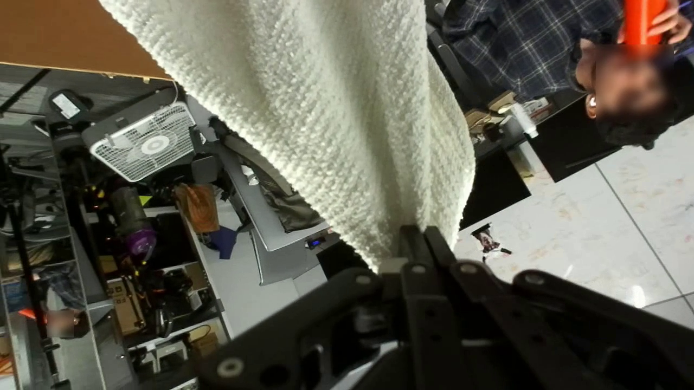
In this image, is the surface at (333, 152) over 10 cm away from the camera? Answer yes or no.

yes

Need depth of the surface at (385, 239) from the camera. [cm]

approximately 17.4 cm

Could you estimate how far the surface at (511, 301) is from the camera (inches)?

approximately 4.0 in

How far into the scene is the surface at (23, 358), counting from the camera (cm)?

approximately 153.4 cm

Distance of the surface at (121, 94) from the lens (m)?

approximately 1.999 m

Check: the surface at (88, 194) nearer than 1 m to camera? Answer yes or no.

no

